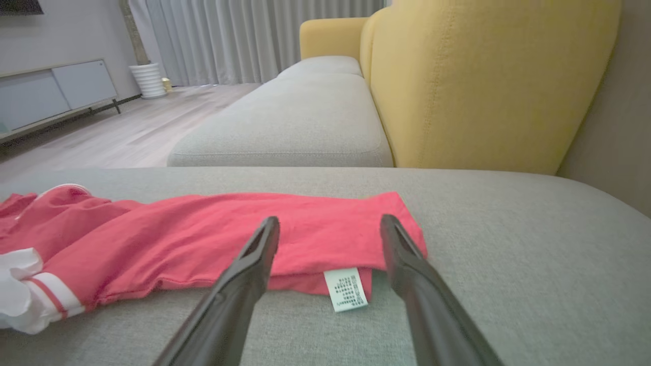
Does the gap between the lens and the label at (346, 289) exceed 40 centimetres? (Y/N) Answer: N.
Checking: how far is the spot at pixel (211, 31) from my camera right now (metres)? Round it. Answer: 3.20 metres.
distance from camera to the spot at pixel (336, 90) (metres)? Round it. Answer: 0.95 metres.
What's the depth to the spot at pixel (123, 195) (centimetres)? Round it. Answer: 34 centimetres.
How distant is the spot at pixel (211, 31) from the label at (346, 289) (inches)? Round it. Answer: 161 inches.
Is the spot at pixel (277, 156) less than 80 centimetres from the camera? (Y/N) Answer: Y.
